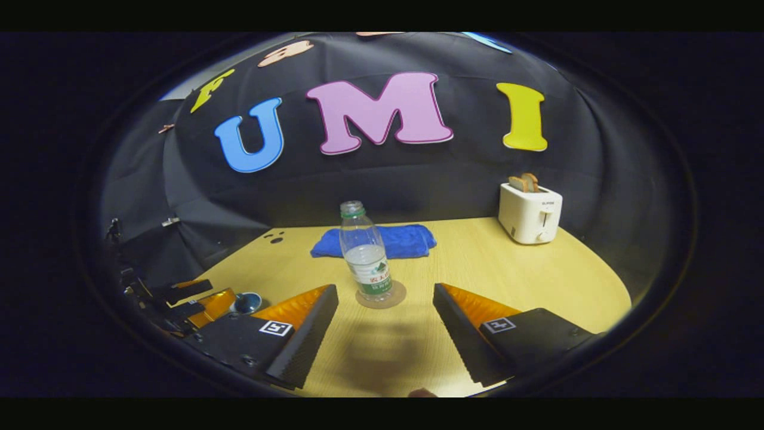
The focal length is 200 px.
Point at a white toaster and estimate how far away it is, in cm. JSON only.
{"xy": [529, 209], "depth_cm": 38.1}
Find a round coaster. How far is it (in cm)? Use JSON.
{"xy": [396, 297], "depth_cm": 35.4}
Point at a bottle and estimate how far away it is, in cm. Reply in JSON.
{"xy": [362, 245], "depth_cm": 27.6}
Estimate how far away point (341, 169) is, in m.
0.60
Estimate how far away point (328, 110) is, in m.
0.48
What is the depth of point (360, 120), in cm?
49.2
